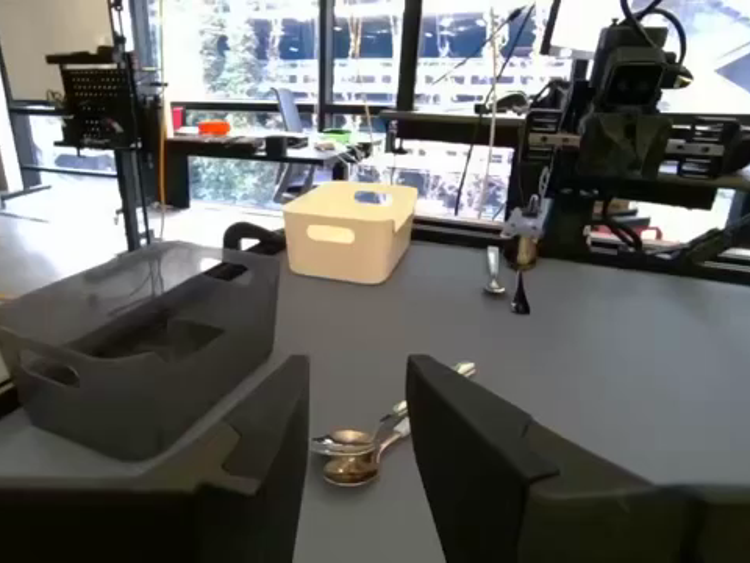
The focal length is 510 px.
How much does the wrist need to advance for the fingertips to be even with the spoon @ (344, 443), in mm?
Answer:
175 mm
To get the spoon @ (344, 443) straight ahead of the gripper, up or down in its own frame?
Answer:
down
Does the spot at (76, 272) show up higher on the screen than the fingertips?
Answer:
yes
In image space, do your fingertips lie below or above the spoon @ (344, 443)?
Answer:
above
